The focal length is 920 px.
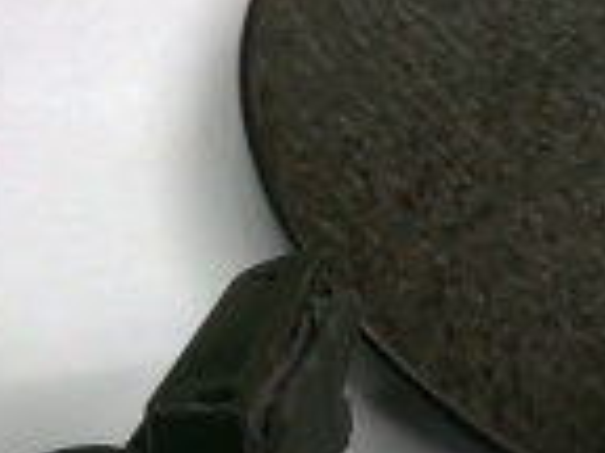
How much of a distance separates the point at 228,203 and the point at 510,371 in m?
0.070

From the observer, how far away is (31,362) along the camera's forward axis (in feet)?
0.544

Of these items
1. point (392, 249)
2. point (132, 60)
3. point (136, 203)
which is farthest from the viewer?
point (132, 60)

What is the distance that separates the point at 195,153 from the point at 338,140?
0.034 meters

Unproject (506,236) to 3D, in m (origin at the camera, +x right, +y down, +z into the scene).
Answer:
(0.040, 0.002, 0.176)

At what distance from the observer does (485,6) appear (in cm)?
22.0

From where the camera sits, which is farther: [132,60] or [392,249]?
[132,60]

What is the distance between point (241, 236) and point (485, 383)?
0.201 ft

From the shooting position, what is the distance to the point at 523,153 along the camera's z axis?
0.193 metres

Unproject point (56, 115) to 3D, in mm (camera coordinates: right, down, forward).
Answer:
(-50, -23, 203)

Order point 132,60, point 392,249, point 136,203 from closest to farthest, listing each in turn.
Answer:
point 392,249 → point 136,203 → point 132,60

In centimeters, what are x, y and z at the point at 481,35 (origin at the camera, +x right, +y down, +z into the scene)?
(4.2, -4.5, 21.4)

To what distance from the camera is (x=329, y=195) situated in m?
0.173

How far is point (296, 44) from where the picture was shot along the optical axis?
19.4 centimetres

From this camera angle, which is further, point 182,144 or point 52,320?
point 182,144

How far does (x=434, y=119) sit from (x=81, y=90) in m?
0.076

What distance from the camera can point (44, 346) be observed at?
168 mm

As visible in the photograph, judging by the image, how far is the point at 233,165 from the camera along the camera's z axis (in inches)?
7.83

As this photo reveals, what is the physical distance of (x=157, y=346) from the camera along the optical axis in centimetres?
16.9

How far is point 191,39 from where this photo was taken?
0.222 metres

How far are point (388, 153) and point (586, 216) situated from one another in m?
0.043

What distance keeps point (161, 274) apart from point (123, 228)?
0.013 meters

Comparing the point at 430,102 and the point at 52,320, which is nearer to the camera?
the point at 52,320
